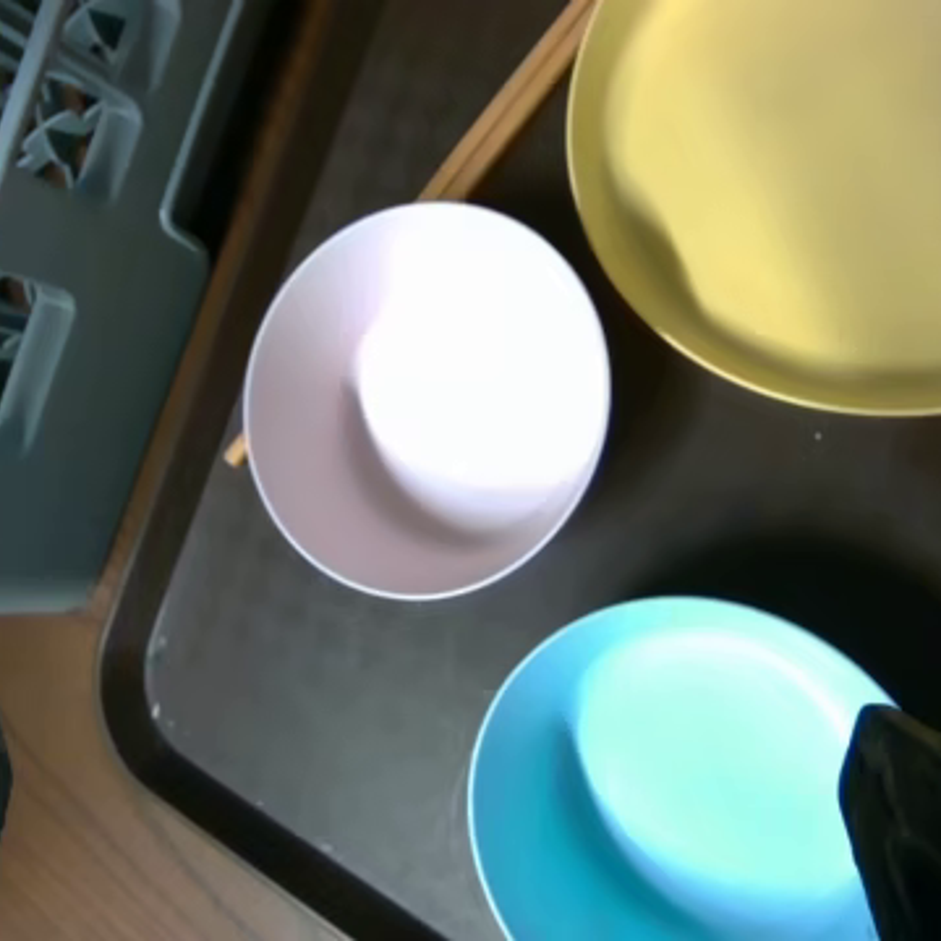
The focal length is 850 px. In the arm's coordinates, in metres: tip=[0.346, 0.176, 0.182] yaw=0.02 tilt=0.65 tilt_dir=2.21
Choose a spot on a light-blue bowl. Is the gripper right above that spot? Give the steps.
Light-blue bowl: pixel (673, 714)
Where the gripper would land: (643, 639)
Gap right in the image: about 0.004 m
Gap up in the image: about -0.025 m
Image right, in the arm's axes = (cos(yaw), sin(yaw)) = (cos(0.02), sin(0.02)) = (1.000, 0.020)
Image up, in the arm's axes = (-sin(yaw), cos(yaw)) = (-0.020, 1.000)
Move = gap right * image right + gap up * image up = 0.004 * (1.000, 0.020) + (-0.025) * (-0.020, 1.000) = (0.005, -0.025) m
Goal = tip + move = (0.346, 0.176) + (0.005, -0.025) = (0.351, 0.151) m
Distance to move = sqrt(0.005^2 + (-0.025)^2) = 0.025 m
Lined up (within 0.02 m)? 0.025 >= 0.02, so no
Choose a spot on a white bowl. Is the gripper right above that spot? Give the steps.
White bowl: pixel (429, 390)
Where the gripper would land: (643, 639)
Gap right in the image: about -0.077 m
Gap up in the image: about 0.081 m
Image right, in the arm's axes = (cos(yaw), sin(yaw)) = (cos(0.02), sin(0.02)) = (1.000, 0.020)
Image up, in the arm's axes = (-sin(yaw), cos(yaw)) = (-0.020, 1.000)
Move = gap right * image right + gap up * image up = -0.077 * (1.000, 0.020) + 0.081 * (-0.020, 1.000) = (-0.079, 0.079) m
Goal = tip + move = (0.346, 0.176) + (-0.079, 0.079) = (0.267, 0.255) m
Distance to move = sqrt((-0.079)^2 + 0.079^2) = 0.112 m
Lined up (within 0.02 m)? 0.112 >= 0.02, so no
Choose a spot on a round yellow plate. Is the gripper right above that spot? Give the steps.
Round yellow plate: pixel (918, 192)
Where the gripper would land: (643, 639)
Gap right in the image: about 0.076 m
Gap up in the image: about 0.129 m
Image right, in the arm's axes = (cos(yaw), sin(yaw)) = (cos(0.02), sin(0.02)) = (1.000, 0.020)
Image up, in the arm's axes = (-sin(yaw), cos(yaw)) = (-0.020, 1.000)
Move = gap right * image right + gap up * image up = 0.076 * (1.000, 0.020) + 0.129 * (-0.020, 1.000) = (0.073, 0.131) m
Goal = tip + move = (0.346, 0.176) + (0.073, 0.131) = (0.419, 0.307) m
Distance to move = sqrt(0.073^2 + 0.131^2) = 0.150 m
Lined up (within 0.02 m)? 0.150 >= 0.02, so no
